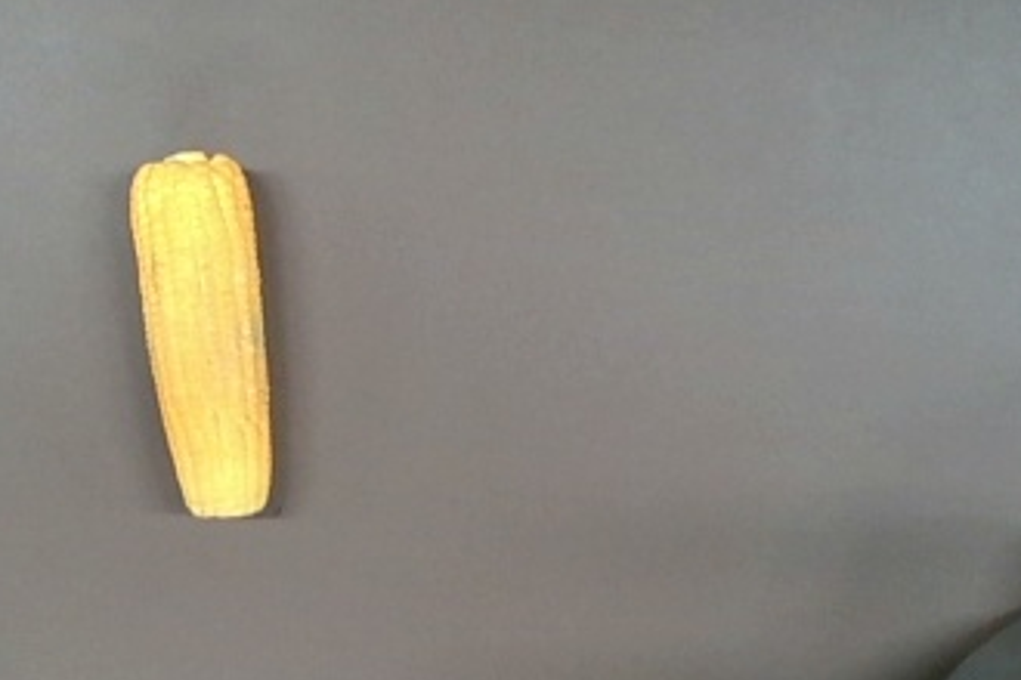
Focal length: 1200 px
**Question:** Quick one: is the corn under 7 cm wide? Answer in JSON.
**Answer:** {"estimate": true}

